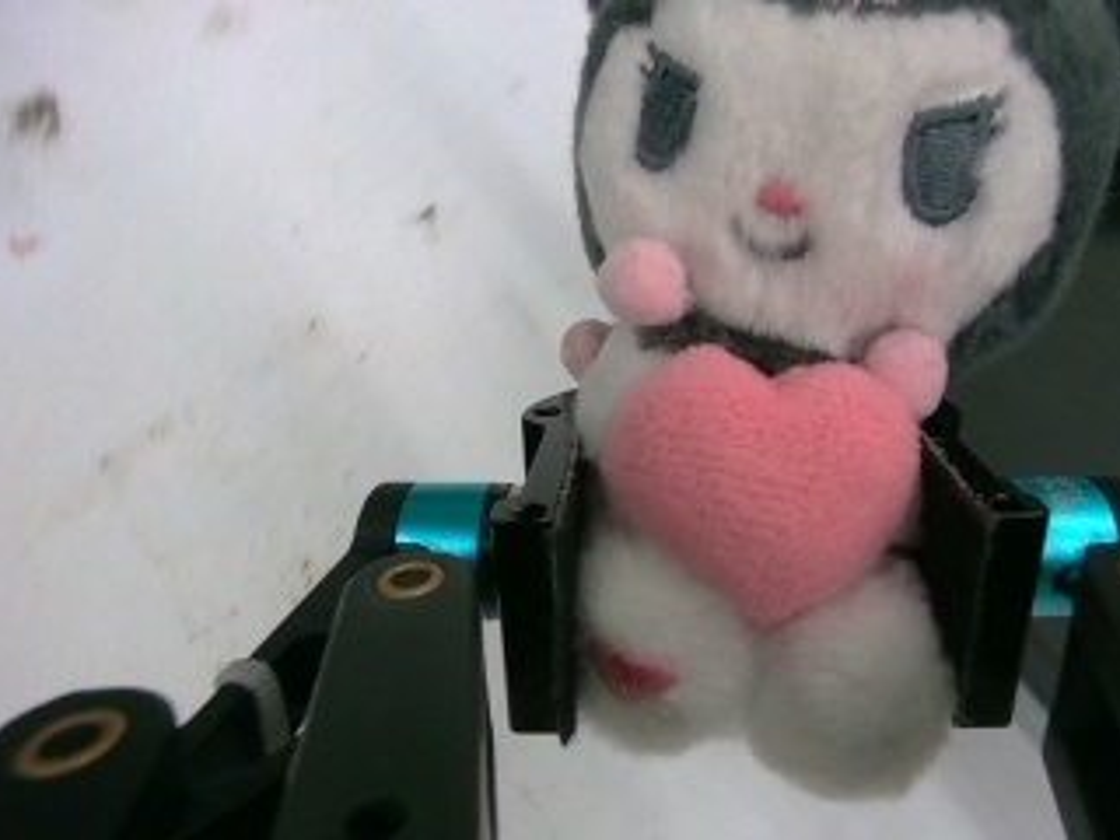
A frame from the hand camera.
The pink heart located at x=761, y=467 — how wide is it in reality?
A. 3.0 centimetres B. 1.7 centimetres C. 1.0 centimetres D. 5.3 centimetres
A

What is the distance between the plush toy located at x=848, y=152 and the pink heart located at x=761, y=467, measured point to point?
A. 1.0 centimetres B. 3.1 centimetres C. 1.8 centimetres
B

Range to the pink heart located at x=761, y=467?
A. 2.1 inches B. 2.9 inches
B

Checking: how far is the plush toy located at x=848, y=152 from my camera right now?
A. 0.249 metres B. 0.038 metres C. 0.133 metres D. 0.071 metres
D

